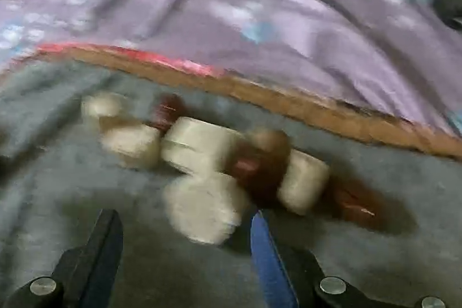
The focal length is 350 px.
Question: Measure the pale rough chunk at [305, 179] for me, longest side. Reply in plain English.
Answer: 2.6 centimeters.

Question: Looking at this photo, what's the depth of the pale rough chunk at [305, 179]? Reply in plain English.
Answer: Approximately 14.1 centimeters.

